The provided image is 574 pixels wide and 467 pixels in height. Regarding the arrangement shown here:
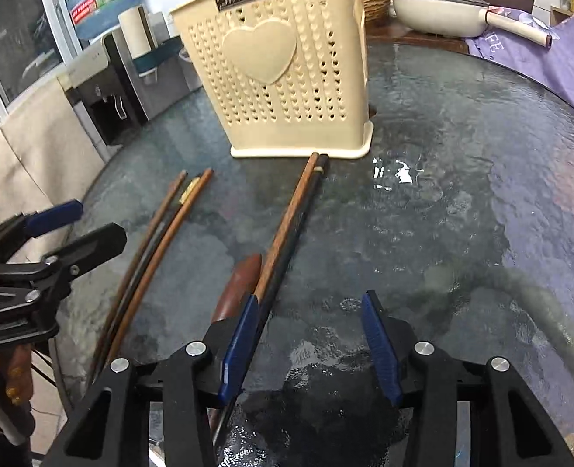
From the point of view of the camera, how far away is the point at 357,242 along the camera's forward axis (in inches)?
6.23

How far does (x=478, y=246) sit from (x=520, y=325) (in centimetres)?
5.6

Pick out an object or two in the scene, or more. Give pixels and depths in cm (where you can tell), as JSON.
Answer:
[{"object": "cream pan", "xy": [440, 11]}, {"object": "brown spoon", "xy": [239, 286]}, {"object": "black chopstick", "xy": [302, 216], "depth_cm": 17.7}]

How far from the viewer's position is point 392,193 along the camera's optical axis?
0.175 meters

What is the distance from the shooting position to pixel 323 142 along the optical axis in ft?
0.685

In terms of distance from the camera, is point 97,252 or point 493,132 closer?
point 97,252

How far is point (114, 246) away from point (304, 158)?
164 mm

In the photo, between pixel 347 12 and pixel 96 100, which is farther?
pixel 96 100

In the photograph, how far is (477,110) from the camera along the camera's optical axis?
0.736 feet

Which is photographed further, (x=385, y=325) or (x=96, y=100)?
(x=96, y=100)

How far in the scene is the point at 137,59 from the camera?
0.601 m

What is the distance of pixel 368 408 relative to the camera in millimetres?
99

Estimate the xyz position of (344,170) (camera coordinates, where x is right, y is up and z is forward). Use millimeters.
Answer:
(44, 49, 202)

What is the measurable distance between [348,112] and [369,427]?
0.644ft

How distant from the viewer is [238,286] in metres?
0.144

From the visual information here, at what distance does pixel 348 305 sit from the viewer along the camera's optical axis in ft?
0.441

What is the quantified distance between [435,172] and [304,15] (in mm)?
147

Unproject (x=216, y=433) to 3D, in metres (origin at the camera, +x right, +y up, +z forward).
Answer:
(-0.037, -0.097, 0.101)
